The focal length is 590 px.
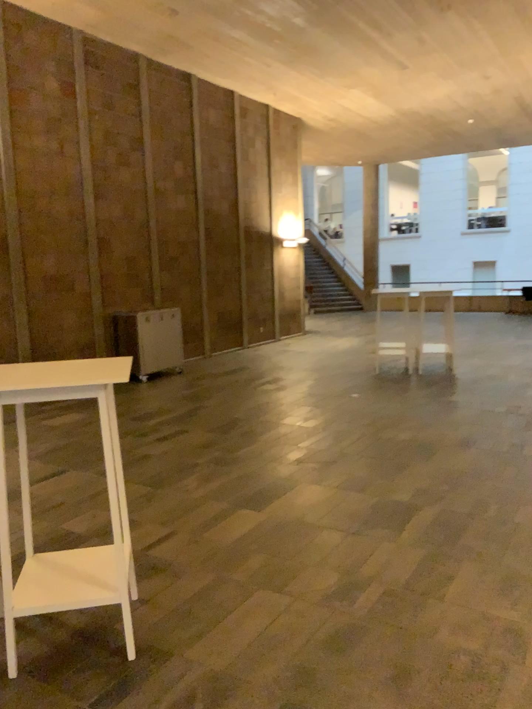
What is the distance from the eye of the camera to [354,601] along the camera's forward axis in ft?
9.07

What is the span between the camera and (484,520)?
3559 mm

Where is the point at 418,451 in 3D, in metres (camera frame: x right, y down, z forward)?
(1.24, 0.81, 4.86)

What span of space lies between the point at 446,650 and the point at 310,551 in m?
1.00

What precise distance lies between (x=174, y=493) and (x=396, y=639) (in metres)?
2.06

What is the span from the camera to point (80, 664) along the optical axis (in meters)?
2.39

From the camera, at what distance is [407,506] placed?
381 cm

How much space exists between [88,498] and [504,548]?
2.66 m

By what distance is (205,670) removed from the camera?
7.66 ft

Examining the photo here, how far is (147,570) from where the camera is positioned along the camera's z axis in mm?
3107

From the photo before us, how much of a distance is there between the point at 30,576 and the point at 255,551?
122cm

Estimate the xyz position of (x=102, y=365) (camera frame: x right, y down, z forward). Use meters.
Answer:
(-0.67, 0.05, 2.40)

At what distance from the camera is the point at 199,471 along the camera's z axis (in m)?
4.57

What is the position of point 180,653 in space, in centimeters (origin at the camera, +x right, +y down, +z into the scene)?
(-36, 124, 244)

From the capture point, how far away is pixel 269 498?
4.01m

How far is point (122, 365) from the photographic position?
240cm
